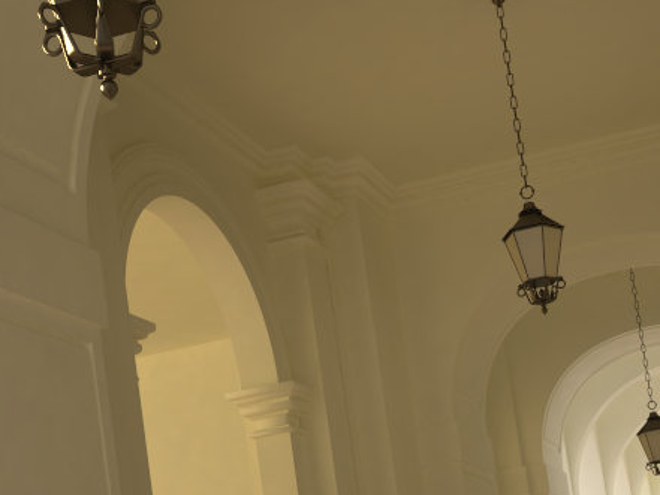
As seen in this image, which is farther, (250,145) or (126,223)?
(250,145)

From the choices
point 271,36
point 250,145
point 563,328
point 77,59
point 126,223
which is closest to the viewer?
point 77,59

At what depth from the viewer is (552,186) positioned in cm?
1421

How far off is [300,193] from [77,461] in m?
6.52

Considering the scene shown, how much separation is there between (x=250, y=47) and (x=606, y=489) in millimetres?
17541

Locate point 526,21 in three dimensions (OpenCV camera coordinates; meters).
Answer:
(1.63, -1.82, 11.40)

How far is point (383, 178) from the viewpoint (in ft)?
46.9

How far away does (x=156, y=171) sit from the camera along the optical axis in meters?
11.2

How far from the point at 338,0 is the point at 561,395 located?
9.41 m

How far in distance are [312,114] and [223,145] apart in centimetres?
85

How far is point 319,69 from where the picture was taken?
1186cm

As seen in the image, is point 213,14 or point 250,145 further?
point 250,145

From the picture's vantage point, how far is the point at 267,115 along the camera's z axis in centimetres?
1264

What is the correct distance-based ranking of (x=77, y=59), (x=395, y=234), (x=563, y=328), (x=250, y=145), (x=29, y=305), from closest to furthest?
1. (x=77, y=59)
2. (x=29, y=305)
3. (x=250, y=145)
4. (x=395, y=234)
5. (x=563, y=328)

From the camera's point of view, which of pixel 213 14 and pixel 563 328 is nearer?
pixel 213 14

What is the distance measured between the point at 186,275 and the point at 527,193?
16.1ft

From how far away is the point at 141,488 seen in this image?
8.96m

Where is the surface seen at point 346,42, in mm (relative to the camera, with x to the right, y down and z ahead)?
(164, -1619, 11455)

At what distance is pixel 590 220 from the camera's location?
1396cm

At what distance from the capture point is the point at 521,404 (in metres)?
18.3

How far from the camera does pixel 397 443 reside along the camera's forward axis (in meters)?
13.3

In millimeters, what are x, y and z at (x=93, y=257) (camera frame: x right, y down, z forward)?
(-1270, 80, 7530)

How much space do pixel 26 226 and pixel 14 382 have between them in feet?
2.77
